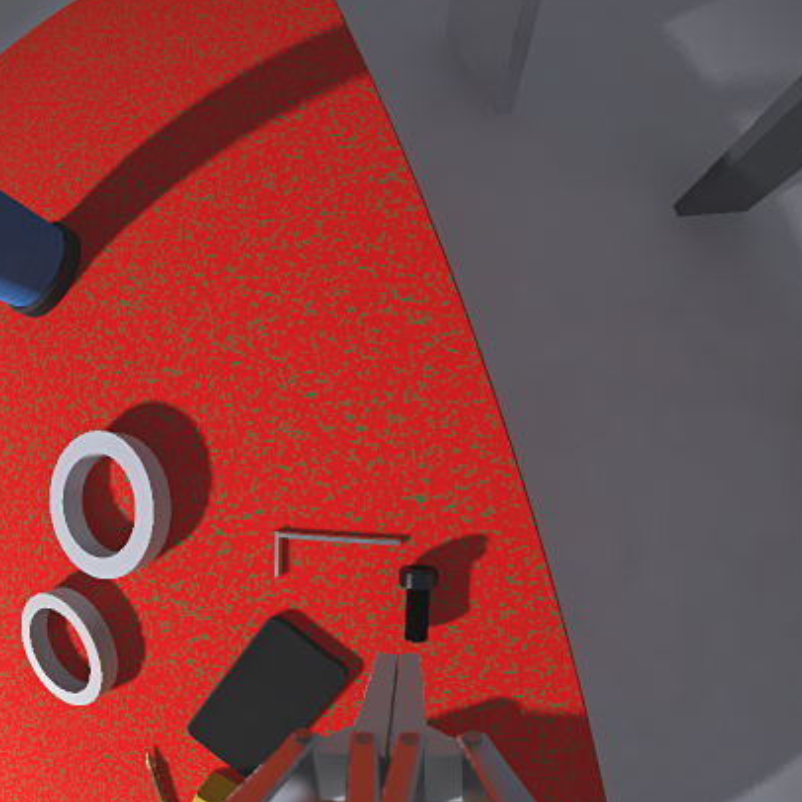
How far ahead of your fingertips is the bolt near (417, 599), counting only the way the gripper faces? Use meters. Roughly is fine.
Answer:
0.12 m or so.
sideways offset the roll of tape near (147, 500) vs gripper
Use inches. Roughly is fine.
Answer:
Should be 7 in left.
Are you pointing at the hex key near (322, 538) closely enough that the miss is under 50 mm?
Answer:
no
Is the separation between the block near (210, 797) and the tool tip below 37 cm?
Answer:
yes
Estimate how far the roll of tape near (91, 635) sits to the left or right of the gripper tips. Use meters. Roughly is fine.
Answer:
Close to 0.25 m left.
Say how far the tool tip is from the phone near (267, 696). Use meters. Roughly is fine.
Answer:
Roughly 0.19 m.
